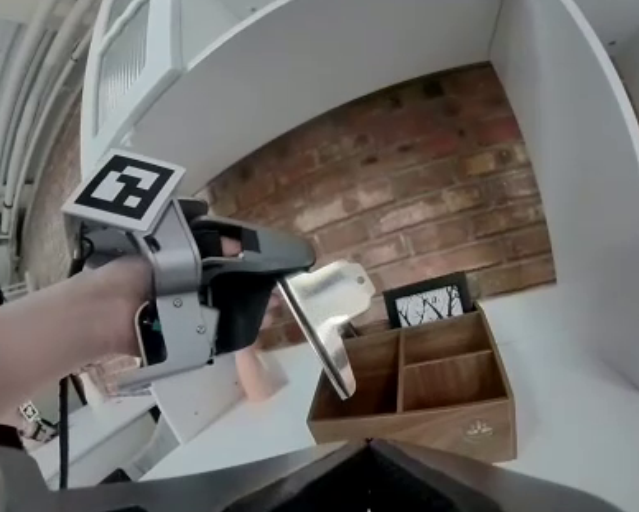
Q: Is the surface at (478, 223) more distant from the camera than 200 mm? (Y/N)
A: Y
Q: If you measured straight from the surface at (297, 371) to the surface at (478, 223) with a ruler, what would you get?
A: Straight line: 49.2 cm.
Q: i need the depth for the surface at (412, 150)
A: 48.0 cm or so.
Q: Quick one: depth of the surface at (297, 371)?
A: 51.2 cm from the camera.
